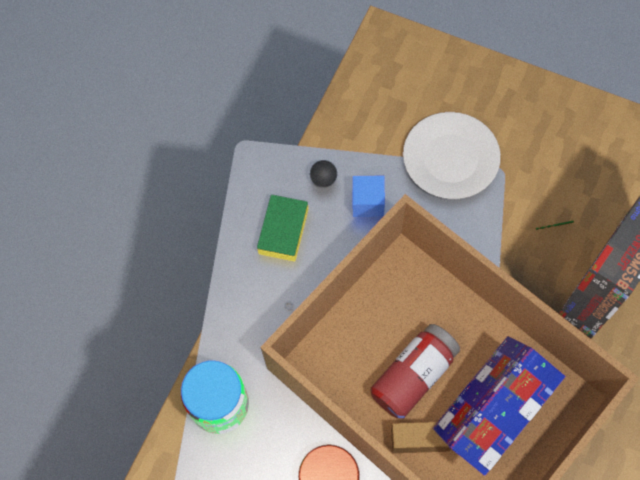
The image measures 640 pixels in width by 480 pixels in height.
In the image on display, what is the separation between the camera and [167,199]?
7.961 feet

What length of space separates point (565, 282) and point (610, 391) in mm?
181

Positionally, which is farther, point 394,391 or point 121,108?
point 121,108

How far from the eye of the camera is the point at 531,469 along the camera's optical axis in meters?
1.319

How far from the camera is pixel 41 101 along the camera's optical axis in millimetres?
2541

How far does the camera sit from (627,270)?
1.118 m

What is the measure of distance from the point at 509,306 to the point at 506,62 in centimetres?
44.0

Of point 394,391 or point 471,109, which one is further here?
point 471,109

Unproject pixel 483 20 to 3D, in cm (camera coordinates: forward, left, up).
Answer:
(260.5, -44.7, 60.1)

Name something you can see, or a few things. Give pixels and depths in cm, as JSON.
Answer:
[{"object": "box", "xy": [416, 438], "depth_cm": 129.1}, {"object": "block", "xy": [368, 196], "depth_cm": 142.8}]

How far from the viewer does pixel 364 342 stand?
1.391m

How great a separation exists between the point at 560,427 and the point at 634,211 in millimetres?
358

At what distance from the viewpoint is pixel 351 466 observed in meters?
1.294

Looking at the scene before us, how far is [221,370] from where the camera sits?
128.2 cm

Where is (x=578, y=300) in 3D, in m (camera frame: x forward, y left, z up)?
(1.214, -0.330, -0.077)

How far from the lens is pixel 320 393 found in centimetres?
124.6

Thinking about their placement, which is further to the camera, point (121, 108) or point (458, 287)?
point (121, 108)

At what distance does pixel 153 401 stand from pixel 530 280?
1121mm
